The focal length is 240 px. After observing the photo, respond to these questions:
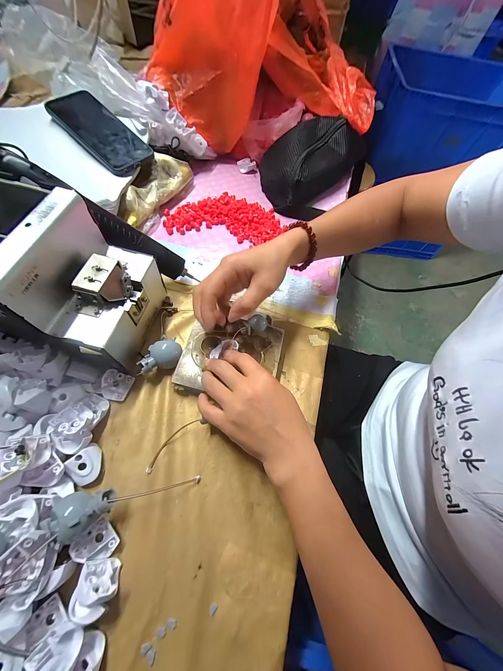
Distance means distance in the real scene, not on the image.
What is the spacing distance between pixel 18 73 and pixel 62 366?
3.231ft

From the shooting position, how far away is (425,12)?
123.9 cm

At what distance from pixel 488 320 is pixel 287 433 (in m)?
0.18

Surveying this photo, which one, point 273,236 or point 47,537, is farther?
point 273,236

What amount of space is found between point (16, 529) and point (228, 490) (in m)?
0.18

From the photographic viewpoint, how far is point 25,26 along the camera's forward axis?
2.095ft

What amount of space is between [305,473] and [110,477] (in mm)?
200

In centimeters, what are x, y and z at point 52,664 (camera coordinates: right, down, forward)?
(-15.0, 24.6, 18.2)

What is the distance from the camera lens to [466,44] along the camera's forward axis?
136.2 centimetres

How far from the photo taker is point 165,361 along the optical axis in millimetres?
291

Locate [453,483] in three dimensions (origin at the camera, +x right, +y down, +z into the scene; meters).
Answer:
(0.142, 0.104, 0.170)

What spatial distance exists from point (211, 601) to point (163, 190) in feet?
1.81

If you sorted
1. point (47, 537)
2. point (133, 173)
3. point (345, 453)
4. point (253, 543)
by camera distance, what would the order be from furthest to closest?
1. point (133, 173)
2. point (345, 453)
3. point (253, 543)
4. point (47, 537)

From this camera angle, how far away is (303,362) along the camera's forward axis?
326 millimetres

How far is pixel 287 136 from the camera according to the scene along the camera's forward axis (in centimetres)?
49.5

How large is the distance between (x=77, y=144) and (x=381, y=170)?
1272mm

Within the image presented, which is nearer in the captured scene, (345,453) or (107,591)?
(107,591)

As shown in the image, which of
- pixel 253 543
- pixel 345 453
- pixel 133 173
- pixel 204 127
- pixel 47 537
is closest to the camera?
pixel 47 537

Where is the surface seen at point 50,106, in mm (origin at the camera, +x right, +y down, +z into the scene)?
(-335, -382, 405)

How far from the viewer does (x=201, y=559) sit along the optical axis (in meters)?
0.23

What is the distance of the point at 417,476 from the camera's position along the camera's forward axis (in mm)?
262

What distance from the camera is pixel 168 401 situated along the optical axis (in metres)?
0.29

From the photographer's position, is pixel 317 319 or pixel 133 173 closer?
pixel 317 319
